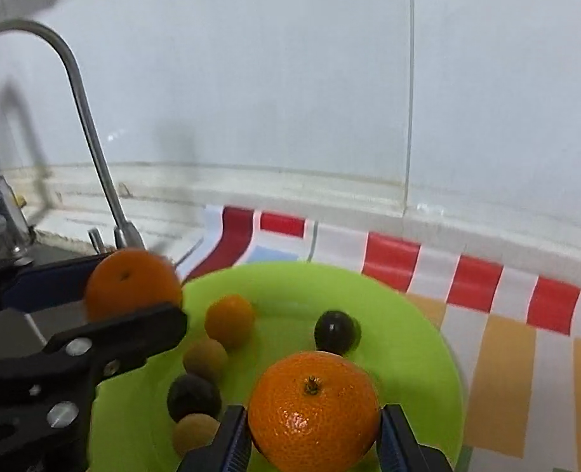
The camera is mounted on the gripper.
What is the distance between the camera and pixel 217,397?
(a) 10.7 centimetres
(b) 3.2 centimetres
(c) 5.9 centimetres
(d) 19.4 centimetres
(d) 19.4 centimetres
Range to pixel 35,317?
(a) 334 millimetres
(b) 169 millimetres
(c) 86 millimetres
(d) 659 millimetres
(a) 334 millimetres
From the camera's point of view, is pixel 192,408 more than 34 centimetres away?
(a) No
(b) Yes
(a) No
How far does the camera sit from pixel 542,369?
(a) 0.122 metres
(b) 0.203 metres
(b) 0.203 metres
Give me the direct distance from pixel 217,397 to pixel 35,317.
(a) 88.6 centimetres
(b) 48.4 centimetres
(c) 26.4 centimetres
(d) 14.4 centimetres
(c) 26.4 centimetres
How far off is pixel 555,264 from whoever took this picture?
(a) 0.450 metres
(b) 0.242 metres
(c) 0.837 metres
(b) 0.242 metres
